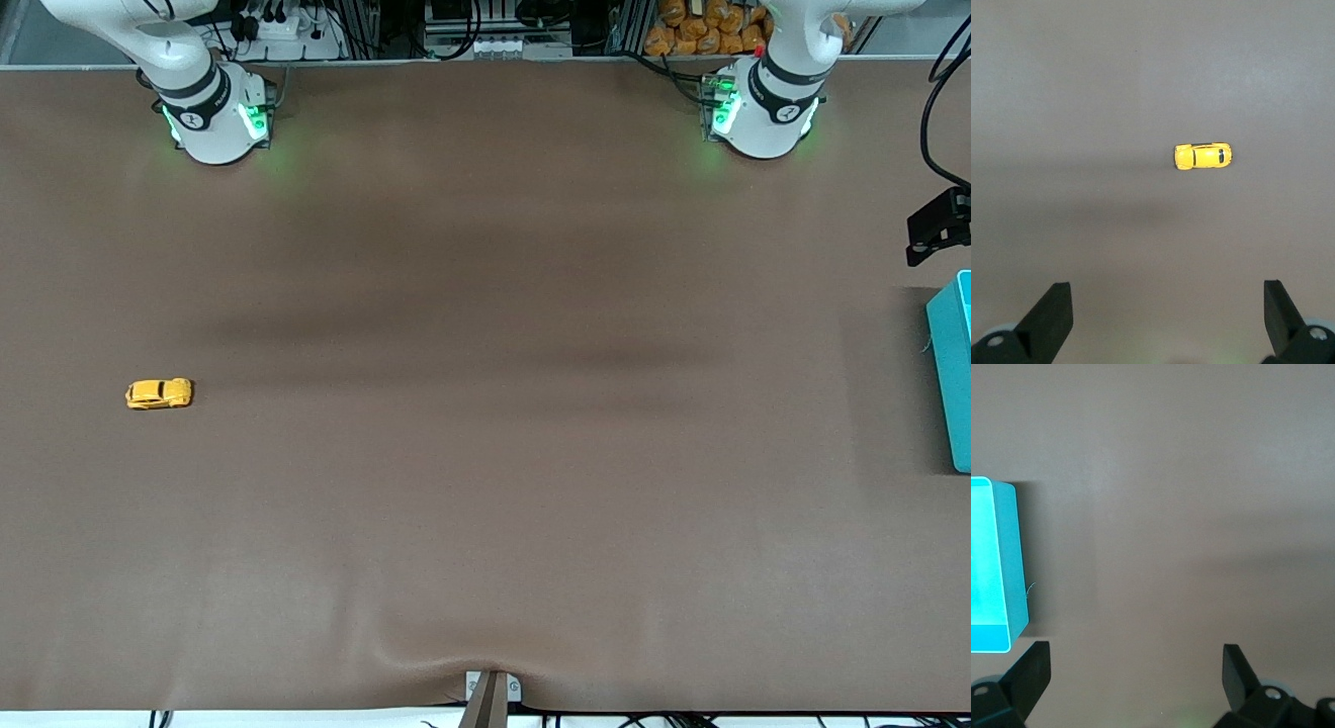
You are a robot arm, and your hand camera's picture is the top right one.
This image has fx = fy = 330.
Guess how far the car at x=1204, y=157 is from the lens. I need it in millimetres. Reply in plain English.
Measured from the camera, the car at x=1204, y=157 is 586 millimetres away.
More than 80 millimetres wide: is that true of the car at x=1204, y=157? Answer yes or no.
No
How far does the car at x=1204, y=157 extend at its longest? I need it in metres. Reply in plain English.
At its longest, the car at x=1204, y=157 measures roughly 0.104 metres.
